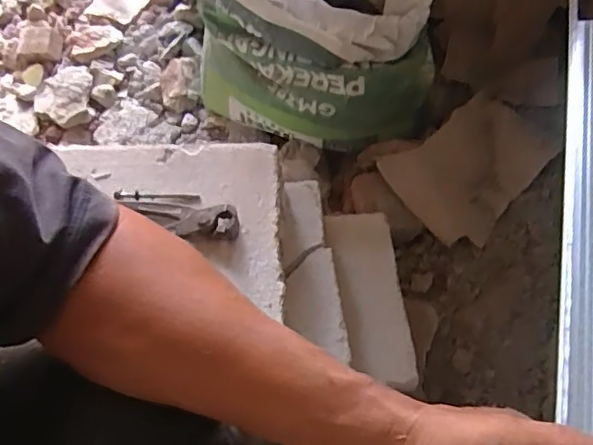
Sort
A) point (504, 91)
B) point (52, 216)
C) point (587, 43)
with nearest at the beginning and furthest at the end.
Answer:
1. point (52, 216)
2. point (587, 43)
3. point (504, 91)

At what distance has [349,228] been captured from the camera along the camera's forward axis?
0.660 meters

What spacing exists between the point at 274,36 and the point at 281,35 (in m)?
0.012

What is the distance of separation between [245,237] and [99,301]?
0.688 feet

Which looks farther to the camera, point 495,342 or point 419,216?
point 419,216

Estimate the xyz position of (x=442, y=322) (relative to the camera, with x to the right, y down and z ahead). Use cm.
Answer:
(17.6, 12.0, 68.8)

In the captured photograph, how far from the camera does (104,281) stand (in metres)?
0.296

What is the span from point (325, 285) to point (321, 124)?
0.779 feet

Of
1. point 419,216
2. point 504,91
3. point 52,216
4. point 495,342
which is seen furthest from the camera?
point 504,91

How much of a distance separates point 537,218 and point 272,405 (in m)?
0.532

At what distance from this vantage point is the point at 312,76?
2.201ft

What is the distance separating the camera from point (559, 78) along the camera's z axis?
79.3 cm

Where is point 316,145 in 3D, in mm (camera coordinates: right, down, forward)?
(27, -101, 752)

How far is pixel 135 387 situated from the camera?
304mm

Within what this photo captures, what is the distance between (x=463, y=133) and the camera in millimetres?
778

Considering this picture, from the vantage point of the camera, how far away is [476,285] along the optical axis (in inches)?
27.53

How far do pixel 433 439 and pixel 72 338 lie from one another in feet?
0.617

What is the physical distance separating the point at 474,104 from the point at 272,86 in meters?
0.297

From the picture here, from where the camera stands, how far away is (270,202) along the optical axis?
50.6 centimetres

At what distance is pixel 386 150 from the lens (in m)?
0.744

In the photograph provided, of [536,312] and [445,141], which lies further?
[445,141]

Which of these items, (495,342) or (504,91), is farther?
(504,91)

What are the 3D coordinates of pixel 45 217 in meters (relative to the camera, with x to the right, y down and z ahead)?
(-0.122, -0.003, 0.286)
